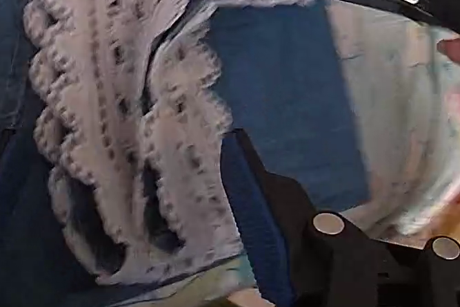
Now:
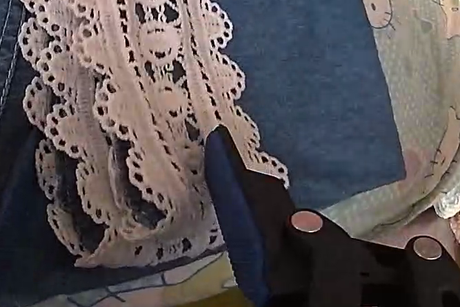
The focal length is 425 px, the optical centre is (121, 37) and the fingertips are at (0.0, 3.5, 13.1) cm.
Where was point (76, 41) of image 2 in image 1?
[85, 75]
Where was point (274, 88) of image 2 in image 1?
[257, 120]
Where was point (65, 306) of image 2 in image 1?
out of view
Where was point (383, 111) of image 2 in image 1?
[351, 138]
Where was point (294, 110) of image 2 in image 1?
[275, 140]
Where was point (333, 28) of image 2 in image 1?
[307, 60]
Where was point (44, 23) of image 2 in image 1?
[53, 57]
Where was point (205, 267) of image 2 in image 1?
[188, 284]
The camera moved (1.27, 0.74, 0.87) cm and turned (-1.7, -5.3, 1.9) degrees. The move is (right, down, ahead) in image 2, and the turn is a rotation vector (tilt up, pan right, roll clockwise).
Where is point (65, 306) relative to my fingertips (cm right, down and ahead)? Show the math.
Match in image 1: out of view, so can't triangulate
Depth by eye ≈ 11.5 cm
Right of the camera ≈ -1.8 cm
Down from the camera ≈ 8.5 cm
From the fingertips = (right, down, depth) − fingertips = (-1.8, 8.5, 11.5) − (0.0, 3.5, 13.1) = (-1.8, 5.0, -1.6) cm
Between the fingers? no
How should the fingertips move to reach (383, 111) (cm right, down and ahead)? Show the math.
Match in image 1: (351, 138)
Lens distortion: too large to triangulate
Depth by eye ≈ 18.4 cm
Right of the camera ≈ 13.3 cm
Down from the camera ≈ 3.8 cm
From the fingertips = (right, down, depth) − fingertips = (13.3, 3.8, 18.4) − (0.0, 3.5, 13.1) = (13.3, 0.3, 5.3) cm
Between the fingers? no
